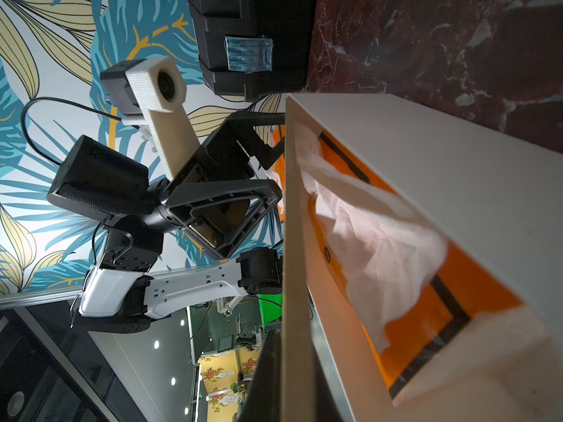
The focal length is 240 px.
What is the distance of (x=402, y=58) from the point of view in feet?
0.622

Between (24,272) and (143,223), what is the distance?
768mm

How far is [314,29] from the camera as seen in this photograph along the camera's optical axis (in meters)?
0.368

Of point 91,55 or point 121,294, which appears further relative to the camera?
point 91,55

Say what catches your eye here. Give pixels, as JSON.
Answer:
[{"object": "orange tissue pack", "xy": [472, 292]}]

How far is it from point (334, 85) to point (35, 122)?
2.223 ft

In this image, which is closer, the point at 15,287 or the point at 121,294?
the point at 121,294

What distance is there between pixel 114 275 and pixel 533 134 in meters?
0.430

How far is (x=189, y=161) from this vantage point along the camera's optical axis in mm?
225

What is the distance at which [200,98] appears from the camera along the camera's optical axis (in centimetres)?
60.6

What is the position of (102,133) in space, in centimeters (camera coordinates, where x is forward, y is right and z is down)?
(60.1, -43.8, -17.9)

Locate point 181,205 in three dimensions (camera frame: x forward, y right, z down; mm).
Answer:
(175, -72, -4)

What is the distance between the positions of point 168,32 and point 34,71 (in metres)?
0.287

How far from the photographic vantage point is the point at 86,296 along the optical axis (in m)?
0.380

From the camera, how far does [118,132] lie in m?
0.607

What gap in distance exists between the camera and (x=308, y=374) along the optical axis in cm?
6.1

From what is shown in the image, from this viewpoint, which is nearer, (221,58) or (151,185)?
(151,185)

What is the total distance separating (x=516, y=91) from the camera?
11.5 cm
